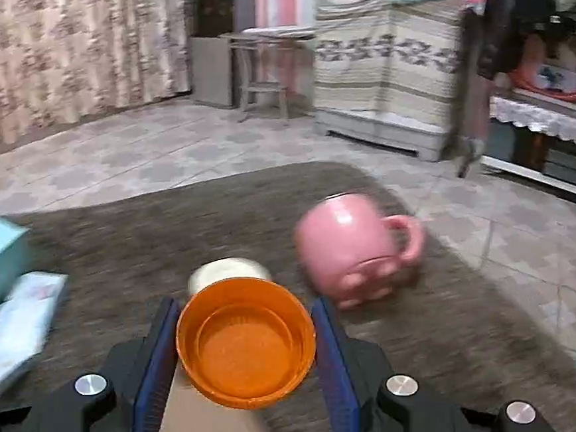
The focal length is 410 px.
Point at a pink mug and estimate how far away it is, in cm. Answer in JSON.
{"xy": [351, 251], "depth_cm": 29.8}
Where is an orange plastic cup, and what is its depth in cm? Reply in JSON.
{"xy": [246, 352], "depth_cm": 11.5}
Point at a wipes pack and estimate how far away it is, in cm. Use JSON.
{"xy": [12, 344], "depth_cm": 27.1}
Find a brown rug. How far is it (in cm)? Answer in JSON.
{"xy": [477, 383], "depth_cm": 23.5}
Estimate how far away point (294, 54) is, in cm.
249.4
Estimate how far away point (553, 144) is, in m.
1.555
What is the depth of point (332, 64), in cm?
205.3
